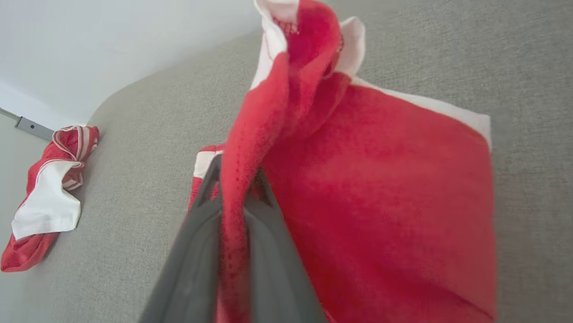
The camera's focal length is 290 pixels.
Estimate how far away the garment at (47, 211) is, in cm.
45.4
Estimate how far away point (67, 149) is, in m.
0.48
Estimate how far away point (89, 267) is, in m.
0.37
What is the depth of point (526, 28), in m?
0.17
